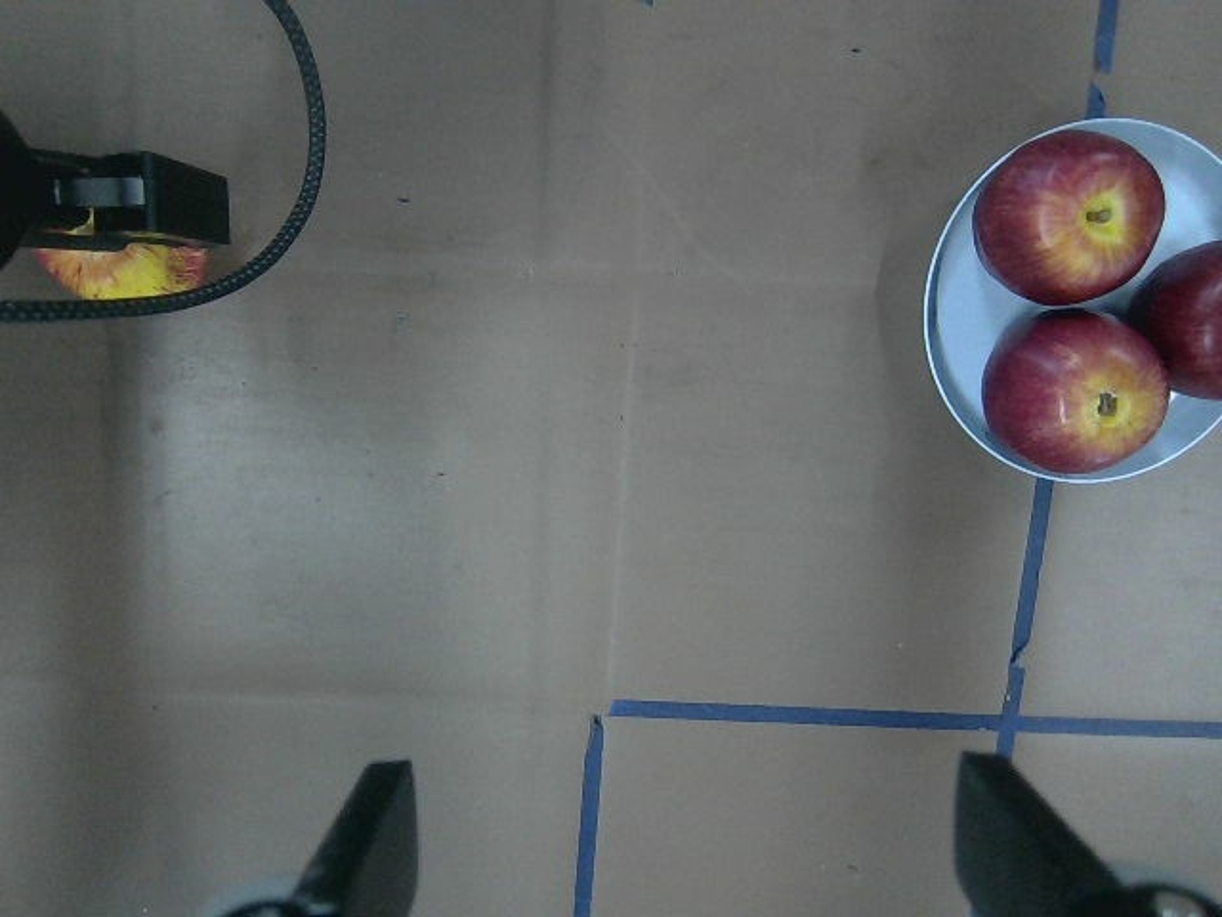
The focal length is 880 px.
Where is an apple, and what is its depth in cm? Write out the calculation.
Pixel: (1066, 218)
Edges: (990, 178), (1149, 257)
Apparent span = sqrt((1149 - 990)**2 + (257 - 178)**2) = 178 px
Physical span ~ 7.9 cm
Depth = focal length * physical span / apparent span = 880 * 7.9 / 178 = 39.1 cm
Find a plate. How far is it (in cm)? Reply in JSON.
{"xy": [969, 306], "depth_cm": 45.9}
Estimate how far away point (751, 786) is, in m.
0.506
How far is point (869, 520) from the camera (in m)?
0.482
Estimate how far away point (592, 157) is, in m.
0.444
